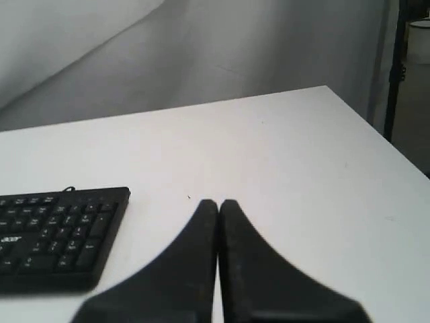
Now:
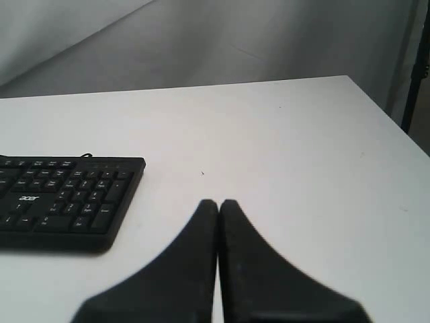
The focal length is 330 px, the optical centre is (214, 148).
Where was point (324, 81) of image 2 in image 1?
[304, 93]
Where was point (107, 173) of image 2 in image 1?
[91, 207]
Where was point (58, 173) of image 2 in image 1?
[41, 210]
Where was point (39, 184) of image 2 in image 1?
[21, 223]
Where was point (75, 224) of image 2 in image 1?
[59, 263]
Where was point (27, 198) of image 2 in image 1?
[9, 239]
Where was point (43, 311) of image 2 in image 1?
out of view
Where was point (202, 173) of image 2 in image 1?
[188, 197]
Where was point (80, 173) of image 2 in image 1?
[63, 208]
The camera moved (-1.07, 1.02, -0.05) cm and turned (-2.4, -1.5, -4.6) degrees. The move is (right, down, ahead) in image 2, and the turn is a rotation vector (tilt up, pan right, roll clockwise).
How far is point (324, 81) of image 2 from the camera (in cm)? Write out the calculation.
Same point in image 1: (304, 93)
Lens distortion: small
Without the rotation = (304, 93) rotated by (2.4, 1.5, 4.6) degrees = (319, 86)
Disparity in x = 319 − 324 = -5 px, too small to triangulate
Depth by eye ≈ 67.1 cm
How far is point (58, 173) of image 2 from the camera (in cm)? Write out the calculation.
Same point in image 1: (41, 210)
Lens distortion: small
Without the rotation = (41, 210) rotated by (2.4, 1.5, 4.6) degrees = (49, 182)
Disparity in x = 49 − 58 = -9 px, too small to triangulate
Depth by eye ≈ 39.9 cm
